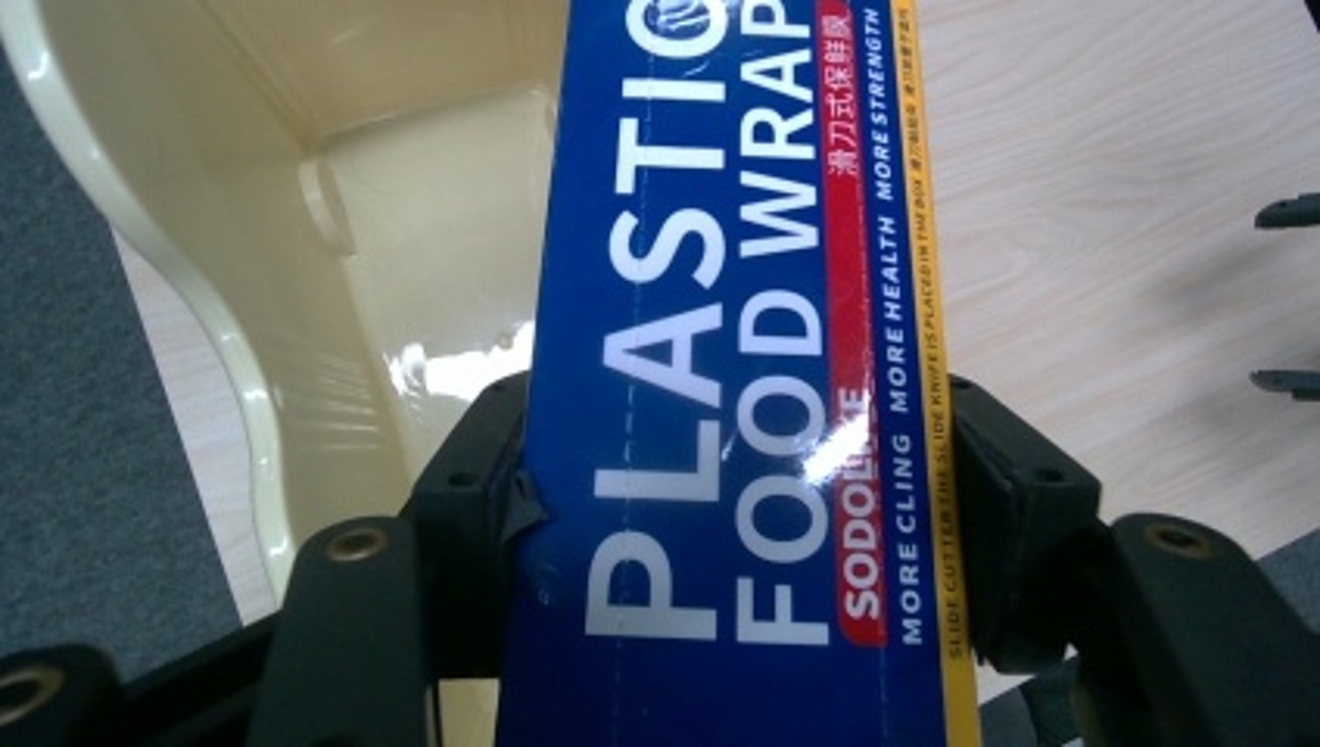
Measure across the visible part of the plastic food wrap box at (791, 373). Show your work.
True size: about 5.3 cm
Opposite edges: (533, 373), (944, 373)
Size in pixels = 944 - 533 = 411 px
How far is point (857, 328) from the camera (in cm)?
8.8
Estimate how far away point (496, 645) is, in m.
0.077
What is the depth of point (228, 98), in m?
0.273
